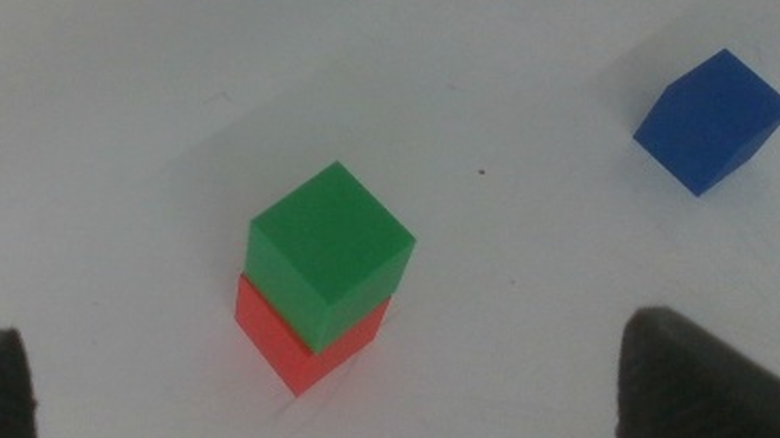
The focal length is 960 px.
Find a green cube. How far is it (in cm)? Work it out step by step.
Pixel: (328, 251)
Endpoints: (270, 301), (382, 205)
Apparent size = √((382 − 270)² + (301 − 205)²) = 148 px
Real size ≈ 6.5 cm
Distance from the camera = focal length × real size / apparent size = 960 × 6.5 / 148 = 42.2 cm
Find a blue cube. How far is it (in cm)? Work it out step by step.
Pixel: (719, 109)
Endpoints: (668, 167), (753, 72)
Apparent size = √((753 − 668)² + (167 − 72)²) = 127 px
Real size ≈ 6.9 cm
Distance from the camera = focal length × real size / apparent size = 960 × 6.9 / 127 = 52.2 cm
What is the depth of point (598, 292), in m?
0.513
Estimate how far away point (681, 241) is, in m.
0.534
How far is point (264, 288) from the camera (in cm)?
42.6
